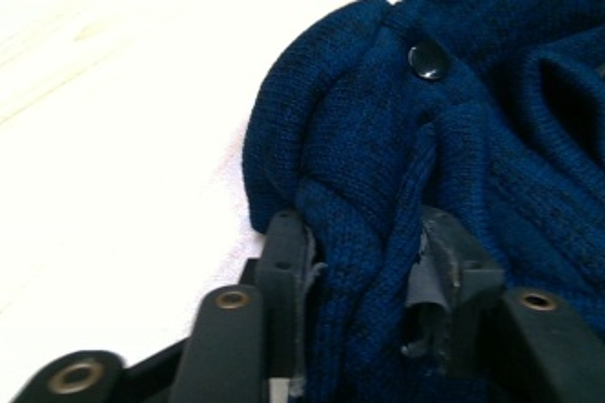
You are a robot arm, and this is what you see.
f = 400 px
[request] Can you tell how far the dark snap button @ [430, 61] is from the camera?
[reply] Close to 10.0 centimeters.
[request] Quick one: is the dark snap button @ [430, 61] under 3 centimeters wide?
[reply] yep
